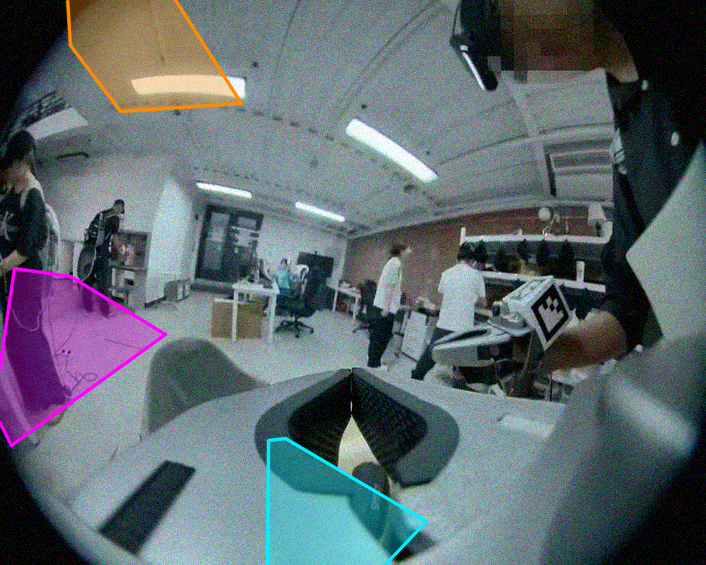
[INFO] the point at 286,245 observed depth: 5.08 m.
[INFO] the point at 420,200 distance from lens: 2.88 m.
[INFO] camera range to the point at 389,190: 2.95 m.
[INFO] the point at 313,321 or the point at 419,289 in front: The point at 419,289.
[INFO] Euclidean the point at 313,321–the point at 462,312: 3.15 m.
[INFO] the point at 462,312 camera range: 1.43 m.
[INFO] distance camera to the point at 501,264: 1.49 m.
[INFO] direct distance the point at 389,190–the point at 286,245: 3.59 m.
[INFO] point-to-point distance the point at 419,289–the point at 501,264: 1.83 m.
